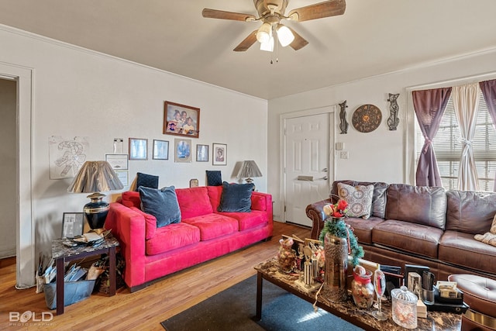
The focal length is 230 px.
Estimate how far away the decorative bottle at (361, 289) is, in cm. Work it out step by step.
Edge pixels: (360, 265), (364, 309)
True size: about 24.6 cm
Apparent size = sqrt((364 - 360)^2 + (309 - 265)^2) = 44 px
Distance = focal length * true size / apparent size = 230 * 24.6 / 44 = 128.6 cm
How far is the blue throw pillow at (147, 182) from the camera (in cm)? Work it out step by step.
Edge pixels: (136, 181), (158, 181)
True size: about 29.3 cm
Apparent size = 158 - 136 = 22 px
Distance = focal length * true size / apparent size = 230 * 29.3 / 22 = 306.3 cm
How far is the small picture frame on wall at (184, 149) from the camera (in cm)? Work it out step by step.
Edge pixels: (183, 138), (183, 162)
True size: about 36.1 cm
Apparent size = 162 - 138 = 24 px
Distance = focal length * true size / apparent size = 230 * 36.1 / 24 = 346.0 cm
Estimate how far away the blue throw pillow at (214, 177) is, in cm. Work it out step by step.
Edge pixels: (205, 178), (221, 178)
True size: about 26.5 cm
Apparent size = 221 - 205 = 16 px
Distance = focal length * true size / apparent size = 230 * 26.5 / 16 = 380.9 cm
